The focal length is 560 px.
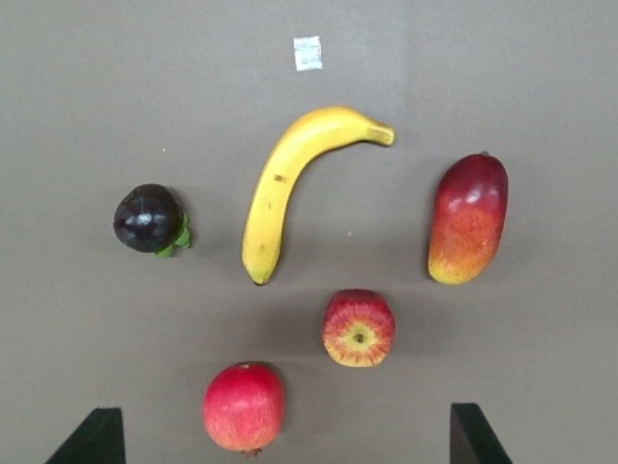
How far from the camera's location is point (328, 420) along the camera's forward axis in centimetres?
57.3

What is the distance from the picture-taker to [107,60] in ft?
1.693

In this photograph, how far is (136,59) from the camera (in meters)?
0.514

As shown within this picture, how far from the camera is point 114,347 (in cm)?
57.0

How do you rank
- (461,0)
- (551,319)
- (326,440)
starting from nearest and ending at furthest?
1. (461,0)
2. (551,319)
3. (326,440)

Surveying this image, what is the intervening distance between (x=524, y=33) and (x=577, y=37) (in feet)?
0.160

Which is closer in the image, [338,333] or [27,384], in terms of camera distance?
[338,333]

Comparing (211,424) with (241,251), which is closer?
(211,424)

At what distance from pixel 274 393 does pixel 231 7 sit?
14.15 inches

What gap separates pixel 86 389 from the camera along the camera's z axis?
58.1cm

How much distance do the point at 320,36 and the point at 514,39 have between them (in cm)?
17.8

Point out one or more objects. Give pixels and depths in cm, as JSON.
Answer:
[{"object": "apple", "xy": [357, 327], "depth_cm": 48.9}, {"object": "banana", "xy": [293, 180], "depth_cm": 49.8}, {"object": "fruits", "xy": [246, 409], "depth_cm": 50.6}]

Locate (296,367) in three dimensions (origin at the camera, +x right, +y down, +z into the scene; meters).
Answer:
(-0.013, 0.136, 0.564)

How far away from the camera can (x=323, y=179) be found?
1.728 ft

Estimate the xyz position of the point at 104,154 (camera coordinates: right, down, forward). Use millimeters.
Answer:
(-196, -74, 533)

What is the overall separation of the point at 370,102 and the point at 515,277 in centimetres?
22.1

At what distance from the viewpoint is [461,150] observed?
51.4 centimetres

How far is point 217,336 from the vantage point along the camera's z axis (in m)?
0.562
